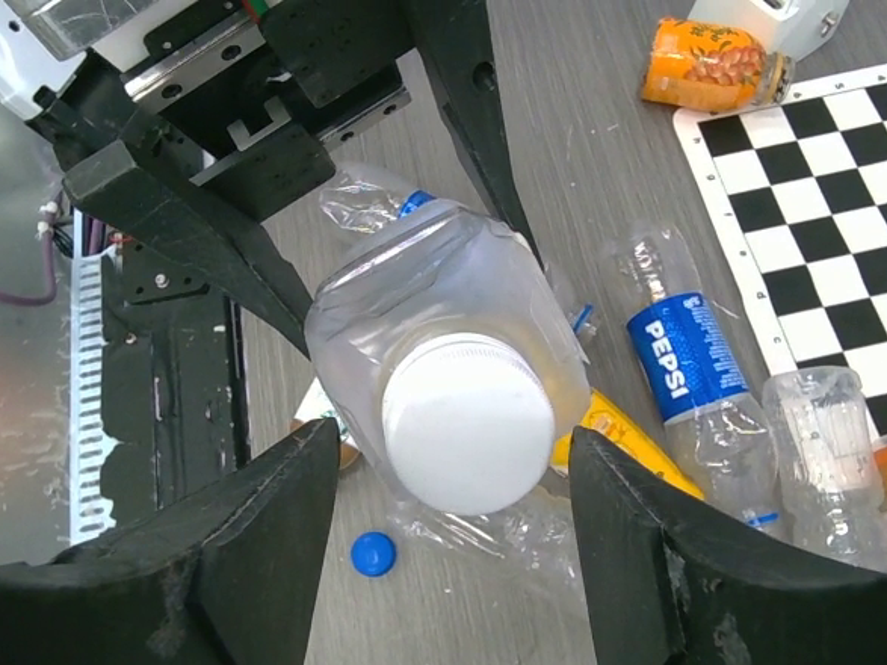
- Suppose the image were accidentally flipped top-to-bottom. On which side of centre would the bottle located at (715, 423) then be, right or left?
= right
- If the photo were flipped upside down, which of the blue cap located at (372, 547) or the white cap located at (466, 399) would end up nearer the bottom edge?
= the white cap
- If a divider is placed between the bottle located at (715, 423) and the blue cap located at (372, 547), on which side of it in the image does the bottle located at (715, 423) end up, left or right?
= right
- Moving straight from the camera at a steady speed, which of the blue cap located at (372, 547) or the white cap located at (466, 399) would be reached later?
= the blue cap
